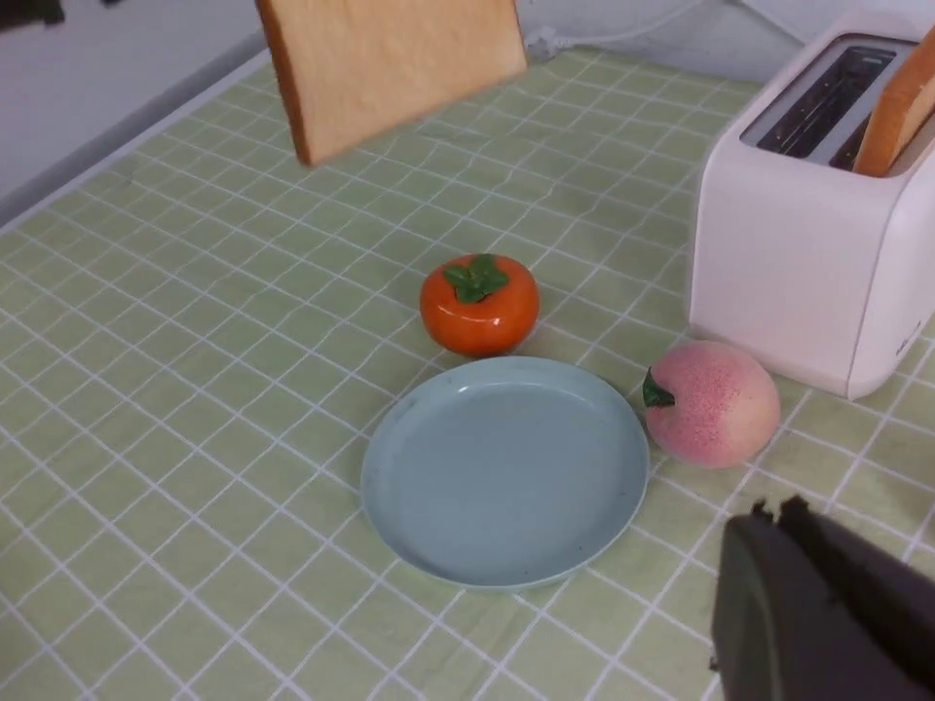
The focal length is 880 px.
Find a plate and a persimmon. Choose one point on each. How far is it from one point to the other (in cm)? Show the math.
Plate: pixel (504, 473), depth ≈ 58.5 cm
Persimmon: pixel (478, 290), depth ≈ 63.5 cm
Difference in the image plane ≈ 12.7 cm
Depth difference = 63.5 − 58.5 = 5.0 cm
Distance = √(difference in the image plane² + depth difference²) = √(12.7² + 5.0²) = 13.6 cm
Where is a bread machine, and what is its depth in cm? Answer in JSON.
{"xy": [829, 249], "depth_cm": 48.9}
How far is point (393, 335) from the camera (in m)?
0.713
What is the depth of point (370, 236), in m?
0.822
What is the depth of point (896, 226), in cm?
45.7
